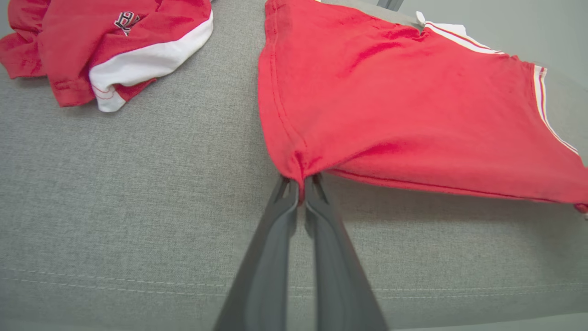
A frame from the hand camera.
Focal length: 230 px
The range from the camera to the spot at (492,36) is 78.2 centimeters.
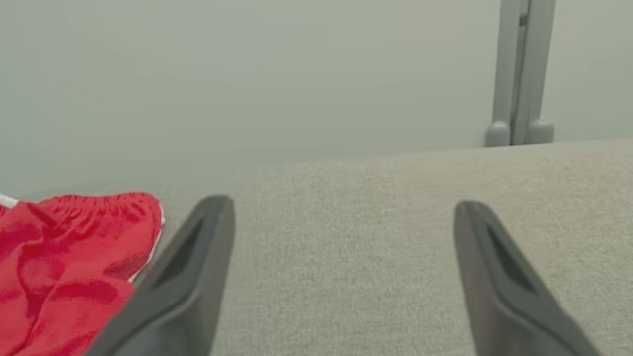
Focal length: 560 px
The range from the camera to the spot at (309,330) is 30.1 centimeters.
